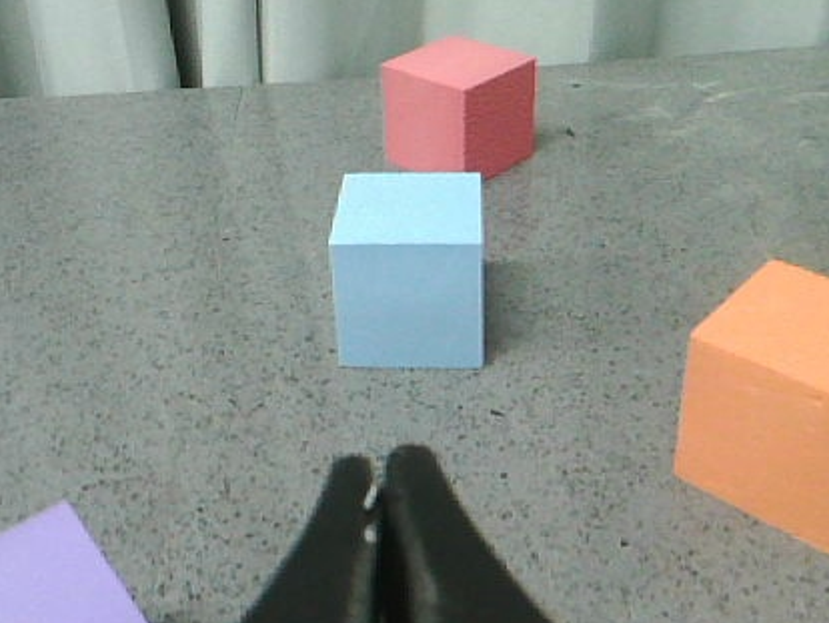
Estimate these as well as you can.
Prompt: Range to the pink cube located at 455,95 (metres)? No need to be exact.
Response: 0.51

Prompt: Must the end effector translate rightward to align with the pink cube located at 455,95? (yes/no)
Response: Yes

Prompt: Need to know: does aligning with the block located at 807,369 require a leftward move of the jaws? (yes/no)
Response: No

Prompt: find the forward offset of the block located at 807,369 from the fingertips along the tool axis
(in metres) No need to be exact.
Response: 0.17

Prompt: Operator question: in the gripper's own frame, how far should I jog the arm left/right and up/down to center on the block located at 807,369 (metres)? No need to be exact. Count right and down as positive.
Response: 0.13, 0.07

